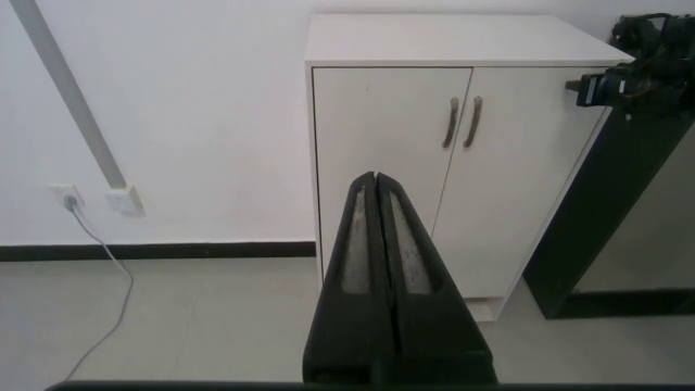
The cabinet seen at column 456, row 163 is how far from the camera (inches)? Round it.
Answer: 27 in.
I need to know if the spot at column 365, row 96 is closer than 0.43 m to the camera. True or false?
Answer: False
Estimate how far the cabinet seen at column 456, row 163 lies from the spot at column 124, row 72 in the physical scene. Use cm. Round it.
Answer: Straight line: 79 cm.
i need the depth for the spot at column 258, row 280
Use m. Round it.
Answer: It's 1.22 m away.
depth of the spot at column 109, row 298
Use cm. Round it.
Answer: Close to 116 cm.
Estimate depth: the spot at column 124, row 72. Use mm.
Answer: Around 847 mm.
